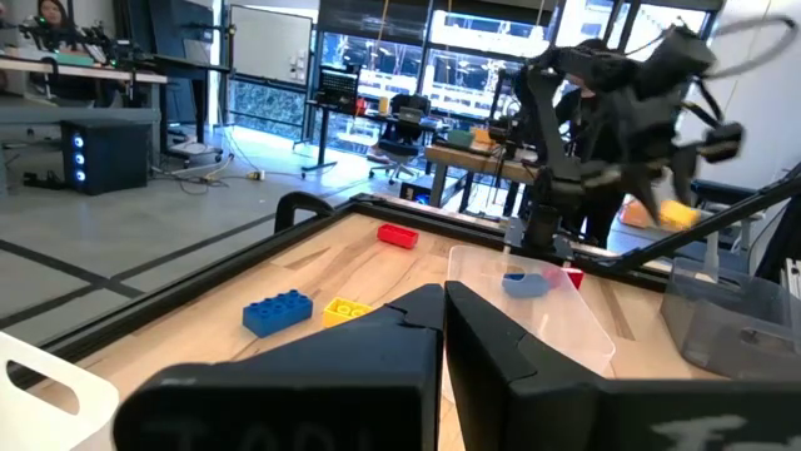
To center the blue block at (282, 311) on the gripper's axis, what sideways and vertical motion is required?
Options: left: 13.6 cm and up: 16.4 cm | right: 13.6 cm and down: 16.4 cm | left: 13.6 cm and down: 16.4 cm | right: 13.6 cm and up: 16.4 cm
left: 13.6 cm and down: 16.4 cm
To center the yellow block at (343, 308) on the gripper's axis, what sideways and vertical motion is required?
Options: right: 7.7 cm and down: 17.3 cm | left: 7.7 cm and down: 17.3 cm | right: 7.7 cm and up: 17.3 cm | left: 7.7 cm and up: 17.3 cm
left: 7.7 cm and down: 17.3 cm
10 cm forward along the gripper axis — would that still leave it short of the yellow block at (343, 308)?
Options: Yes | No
Yes
